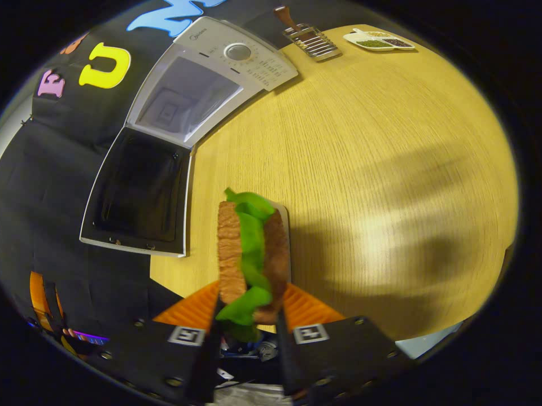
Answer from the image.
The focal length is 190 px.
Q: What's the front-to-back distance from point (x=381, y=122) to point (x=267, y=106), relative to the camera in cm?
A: 15.0 centimeters
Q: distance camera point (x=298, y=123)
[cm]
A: 25.7 centimeters
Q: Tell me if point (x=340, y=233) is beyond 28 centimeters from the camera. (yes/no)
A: No
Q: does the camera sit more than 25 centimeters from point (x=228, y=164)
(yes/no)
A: Yes
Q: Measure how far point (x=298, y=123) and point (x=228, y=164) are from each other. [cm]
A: 16.2 centimeters
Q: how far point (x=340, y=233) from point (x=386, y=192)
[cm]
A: 6.9 centimeters
